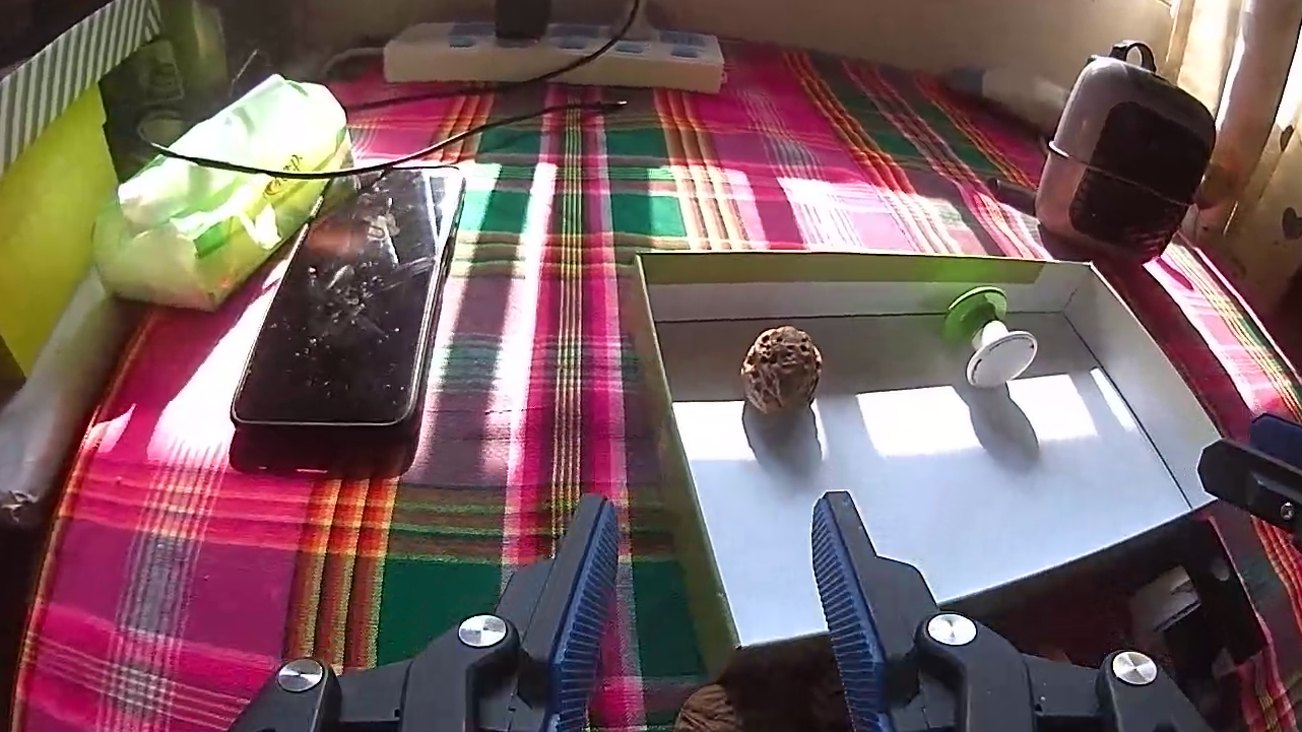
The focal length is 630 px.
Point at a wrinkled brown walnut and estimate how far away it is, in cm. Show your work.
Pixel: (784, 360)
Edge pixels: (781, 326), (781, 412)
Size in the image = 412 − 326 = 86 px
Physical size ≈ 3.0 cm
Depth = focal length × physical size ÷ size in the image = 630 × 3.0 ÷ 86 = 22.0 cm
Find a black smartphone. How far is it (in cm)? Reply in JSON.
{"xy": [344, 342], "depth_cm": 20.4}
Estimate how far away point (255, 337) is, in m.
0.195
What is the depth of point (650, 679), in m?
0.156
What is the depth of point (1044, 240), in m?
0.374
